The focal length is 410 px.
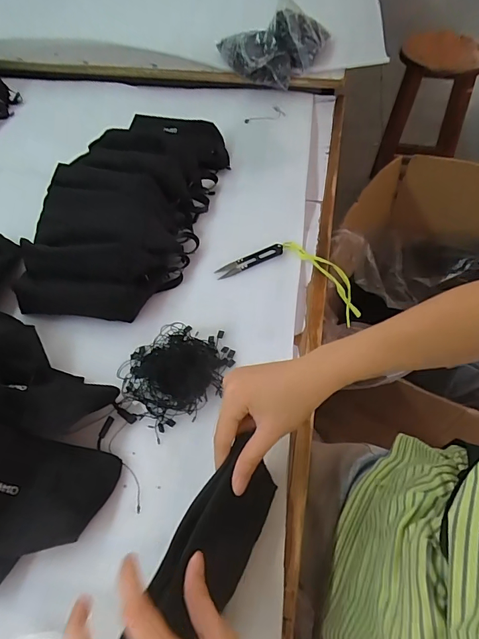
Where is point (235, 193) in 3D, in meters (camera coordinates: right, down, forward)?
(-0.006, -0.206, 0.666)

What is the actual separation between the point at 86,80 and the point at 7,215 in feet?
1.31

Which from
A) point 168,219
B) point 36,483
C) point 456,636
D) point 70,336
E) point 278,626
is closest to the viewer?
point 456,636

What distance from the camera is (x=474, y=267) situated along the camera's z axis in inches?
40.65

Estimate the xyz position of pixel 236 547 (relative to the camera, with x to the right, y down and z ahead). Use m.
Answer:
(-0.003, 0.203, 0.371)

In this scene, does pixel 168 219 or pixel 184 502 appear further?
pixel 168 219

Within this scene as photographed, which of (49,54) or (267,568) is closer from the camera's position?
(267,568)

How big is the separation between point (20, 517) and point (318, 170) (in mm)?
646

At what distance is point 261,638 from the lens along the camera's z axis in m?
0.34

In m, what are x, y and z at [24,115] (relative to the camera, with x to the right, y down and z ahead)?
(-0.437, -0.417, 0.834)

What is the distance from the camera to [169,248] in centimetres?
56.5

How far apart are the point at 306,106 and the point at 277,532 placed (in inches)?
30.12

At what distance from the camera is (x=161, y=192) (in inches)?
23.69

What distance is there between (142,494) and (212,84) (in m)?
0.80

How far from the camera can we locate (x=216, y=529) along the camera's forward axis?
0.37 metres

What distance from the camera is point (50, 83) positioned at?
0.88 meters

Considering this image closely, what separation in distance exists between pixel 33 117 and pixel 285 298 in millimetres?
659

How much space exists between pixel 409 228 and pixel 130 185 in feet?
3.14

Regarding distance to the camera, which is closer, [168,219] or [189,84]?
[168,219]

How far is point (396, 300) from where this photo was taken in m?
1.01

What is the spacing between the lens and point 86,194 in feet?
1.84

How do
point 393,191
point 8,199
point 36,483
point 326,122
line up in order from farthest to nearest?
point 393,191 > point 326,122 > point 8,199 > point 36,483

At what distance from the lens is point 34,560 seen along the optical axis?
385mm
